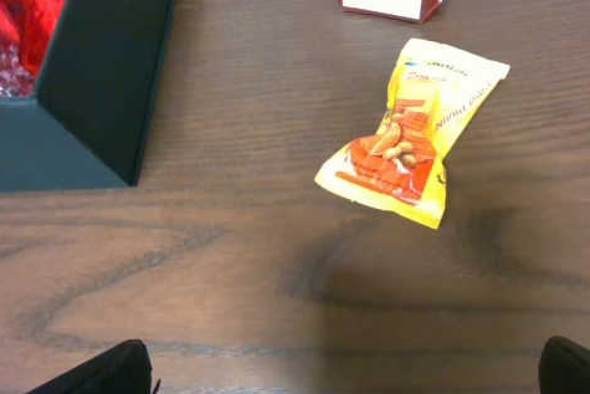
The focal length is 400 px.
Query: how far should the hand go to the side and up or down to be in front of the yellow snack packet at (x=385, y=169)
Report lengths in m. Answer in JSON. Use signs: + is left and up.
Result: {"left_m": -0.022, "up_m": 0.013}
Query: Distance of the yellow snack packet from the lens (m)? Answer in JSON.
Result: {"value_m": 0.196}
